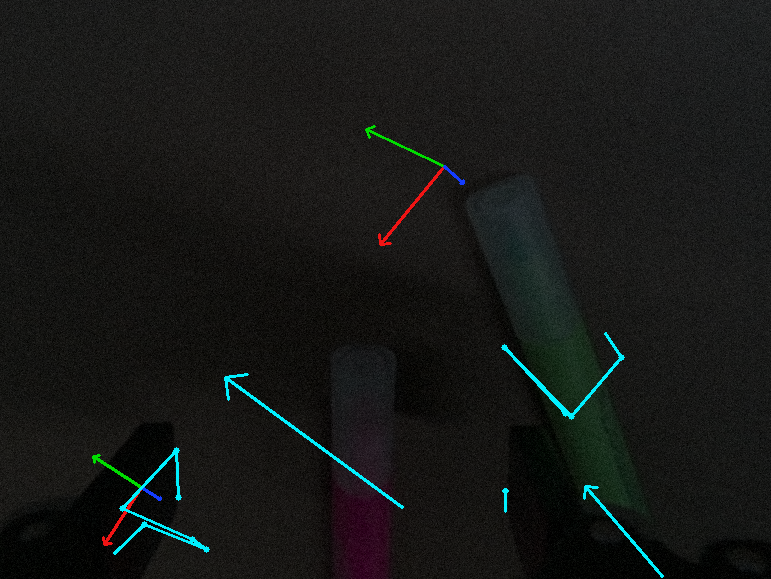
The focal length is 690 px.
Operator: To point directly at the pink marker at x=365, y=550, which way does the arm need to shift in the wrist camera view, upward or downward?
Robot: down
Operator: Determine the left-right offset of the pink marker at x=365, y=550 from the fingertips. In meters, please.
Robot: right by 0.005 metres
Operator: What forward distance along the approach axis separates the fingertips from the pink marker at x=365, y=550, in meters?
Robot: 0.013 metres
